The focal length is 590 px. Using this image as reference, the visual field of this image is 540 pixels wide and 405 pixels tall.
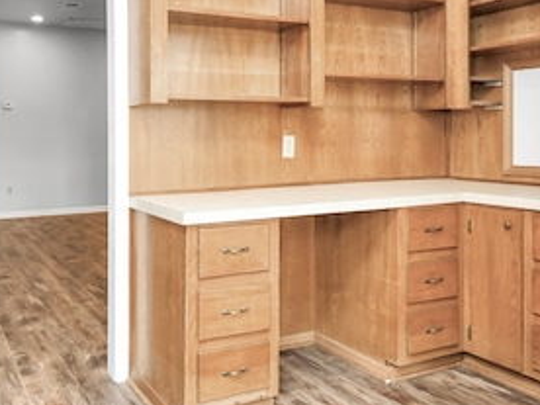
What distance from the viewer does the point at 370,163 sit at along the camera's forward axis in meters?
3.41

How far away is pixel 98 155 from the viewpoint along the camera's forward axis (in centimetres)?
780

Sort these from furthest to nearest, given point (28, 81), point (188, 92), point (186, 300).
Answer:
1. point (28, 81)
2. point (188, 92)
3. point (186, 300)

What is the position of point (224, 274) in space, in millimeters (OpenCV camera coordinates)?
(-186, 271, 2309)

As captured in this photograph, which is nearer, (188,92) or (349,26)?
(188,92)

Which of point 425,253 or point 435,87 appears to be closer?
point 425,253

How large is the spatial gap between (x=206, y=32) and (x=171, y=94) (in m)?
0.40

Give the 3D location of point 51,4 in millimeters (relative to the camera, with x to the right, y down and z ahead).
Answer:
(-2314, -2094, 5803)

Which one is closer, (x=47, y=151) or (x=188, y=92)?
(x=188, y=92)

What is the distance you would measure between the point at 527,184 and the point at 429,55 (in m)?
0.85

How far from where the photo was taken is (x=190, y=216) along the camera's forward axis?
218 cm

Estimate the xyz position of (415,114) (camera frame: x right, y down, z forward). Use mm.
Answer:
(836, -529, 3524)

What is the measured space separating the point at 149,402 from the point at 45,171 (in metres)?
5.60

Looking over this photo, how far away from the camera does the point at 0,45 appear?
6.90 metres

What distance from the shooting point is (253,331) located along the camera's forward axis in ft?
7.92

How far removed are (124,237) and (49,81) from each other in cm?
545

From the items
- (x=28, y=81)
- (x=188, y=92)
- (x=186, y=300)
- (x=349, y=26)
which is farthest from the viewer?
(x=28, y=81)

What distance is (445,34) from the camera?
10.5 feet

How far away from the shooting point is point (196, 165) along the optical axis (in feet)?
9.38

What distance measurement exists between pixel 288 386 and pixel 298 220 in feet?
2.79

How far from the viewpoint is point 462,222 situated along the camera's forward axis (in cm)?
292

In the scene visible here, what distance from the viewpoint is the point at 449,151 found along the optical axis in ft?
11.9

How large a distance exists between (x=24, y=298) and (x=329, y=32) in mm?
2673
